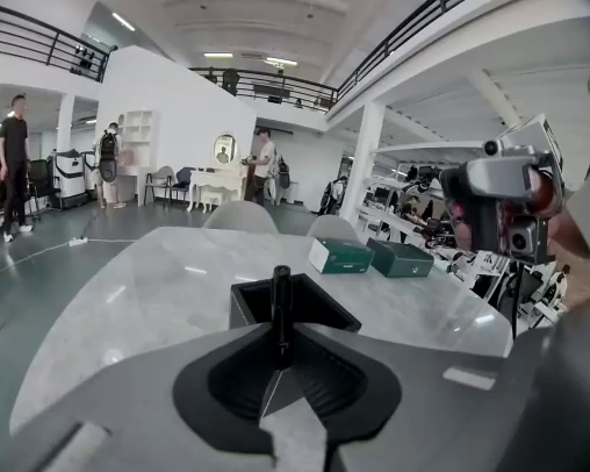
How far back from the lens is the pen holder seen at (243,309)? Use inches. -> The range from the camera to the pen holder seen at (243,309) is 5.4 in.
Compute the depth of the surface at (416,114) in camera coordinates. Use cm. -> The surface at (416,114) lies at roughly 255.7 cm from the camera.
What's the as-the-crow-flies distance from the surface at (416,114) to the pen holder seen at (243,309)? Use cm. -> Taking depth into account, the surface at (416,114) and the pen holder seen at (243,309) are 408.4 cm apart.
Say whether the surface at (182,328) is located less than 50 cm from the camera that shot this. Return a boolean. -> true
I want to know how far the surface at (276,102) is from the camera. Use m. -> The camera sees the surface at (276,102) at a depth of 4.465 m.
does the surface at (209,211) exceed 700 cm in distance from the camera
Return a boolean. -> false
